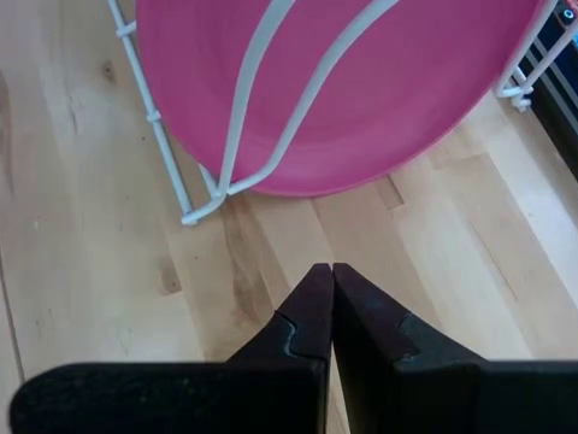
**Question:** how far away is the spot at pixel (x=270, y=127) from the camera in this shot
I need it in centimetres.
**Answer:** 20.2

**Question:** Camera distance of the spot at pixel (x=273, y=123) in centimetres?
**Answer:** 20.1

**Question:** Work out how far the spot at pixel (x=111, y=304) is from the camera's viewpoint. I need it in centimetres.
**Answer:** 21.6

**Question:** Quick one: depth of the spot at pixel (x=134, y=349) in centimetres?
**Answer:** 21.0

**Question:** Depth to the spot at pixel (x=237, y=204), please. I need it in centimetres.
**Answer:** 24.0

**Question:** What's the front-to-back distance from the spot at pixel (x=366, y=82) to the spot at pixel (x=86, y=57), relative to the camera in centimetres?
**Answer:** 6.2

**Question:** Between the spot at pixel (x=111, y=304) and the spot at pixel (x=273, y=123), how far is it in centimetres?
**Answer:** 13.1

